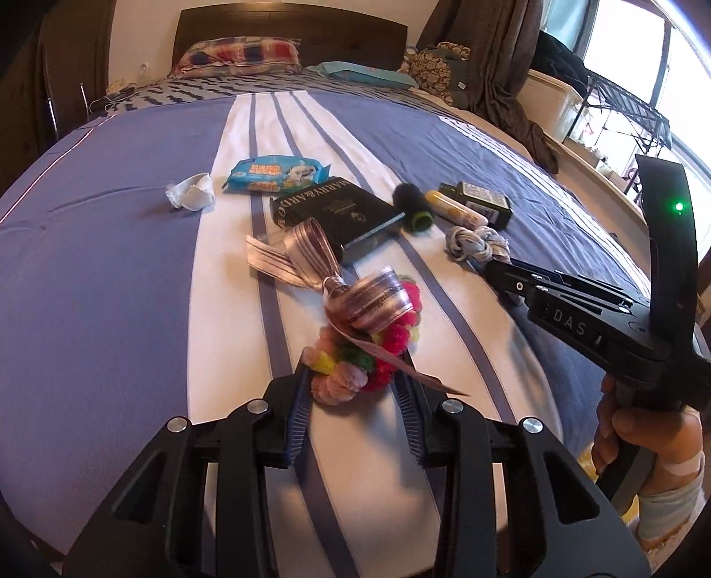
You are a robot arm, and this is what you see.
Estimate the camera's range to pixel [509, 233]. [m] 0.256
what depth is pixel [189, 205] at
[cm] 18.1
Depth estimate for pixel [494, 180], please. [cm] 40.6
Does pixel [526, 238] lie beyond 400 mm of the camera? No
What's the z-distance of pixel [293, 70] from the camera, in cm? 100.0
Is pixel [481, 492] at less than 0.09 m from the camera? Yes
